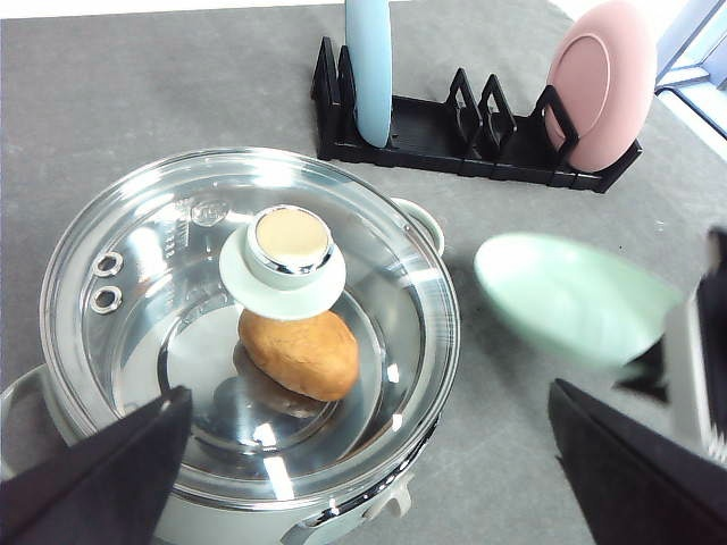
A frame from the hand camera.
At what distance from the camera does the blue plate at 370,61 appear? Maybe 47.6cm.
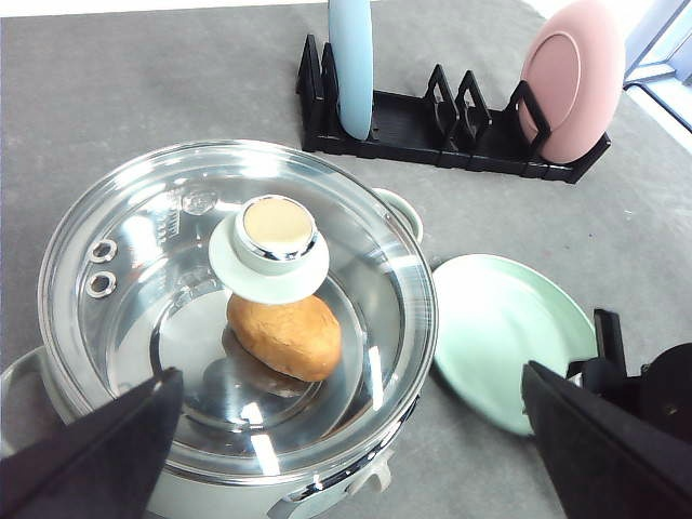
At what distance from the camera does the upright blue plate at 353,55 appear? Maybe 47.4cm.
